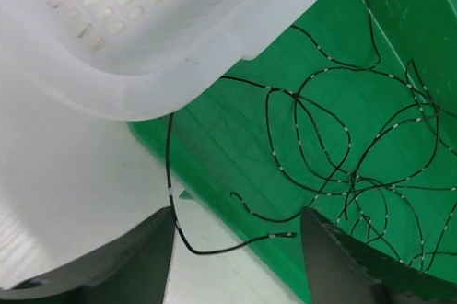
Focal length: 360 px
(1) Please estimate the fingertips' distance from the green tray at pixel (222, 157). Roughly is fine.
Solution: 0.10 m.
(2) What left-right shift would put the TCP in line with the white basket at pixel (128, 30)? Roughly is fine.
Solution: Left: 0.06 m.
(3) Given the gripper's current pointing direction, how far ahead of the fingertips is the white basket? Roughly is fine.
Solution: 0.12 m.
